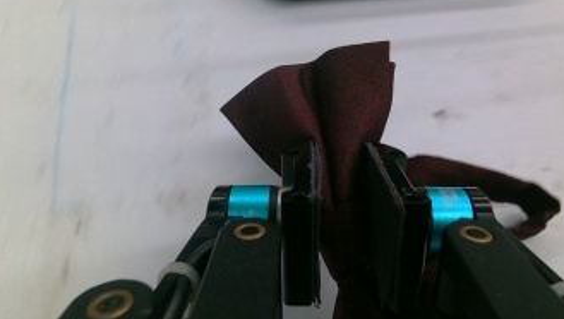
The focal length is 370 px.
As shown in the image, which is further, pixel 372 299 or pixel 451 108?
pixel 451 108

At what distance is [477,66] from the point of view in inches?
8.08

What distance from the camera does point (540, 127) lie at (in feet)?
0.578

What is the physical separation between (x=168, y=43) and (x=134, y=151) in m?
0.075

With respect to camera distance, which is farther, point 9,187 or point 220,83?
point 220,83

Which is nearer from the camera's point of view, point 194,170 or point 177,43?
point 194,170

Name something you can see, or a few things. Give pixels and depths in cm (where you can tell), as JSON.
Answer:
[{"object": "cord", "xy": [498, 196]}, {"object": "pouch", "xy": [340, 112], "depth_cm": 10.7}]

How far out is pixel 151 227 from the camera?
0.137 meters

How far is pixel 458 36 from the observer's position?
222mm

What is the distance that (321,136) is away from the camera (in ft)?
0.361

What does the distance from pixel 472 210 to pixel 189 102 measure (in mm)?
136

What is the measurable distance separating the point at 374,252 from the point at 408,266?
14mm

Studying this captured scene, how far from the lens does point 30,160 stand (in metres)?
0.153

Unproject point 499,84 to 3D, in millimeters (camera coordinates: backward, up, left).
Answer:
(-195, 41, -119)

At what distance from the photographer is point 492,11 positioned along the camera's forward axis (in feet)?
0.800

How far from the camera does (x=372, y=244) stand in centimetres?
9.3

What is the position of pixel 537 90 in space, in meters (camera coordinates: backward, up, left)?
(-0.195, 0.038, -0.141)

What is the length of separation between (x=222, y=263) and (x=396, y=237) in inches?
1.43
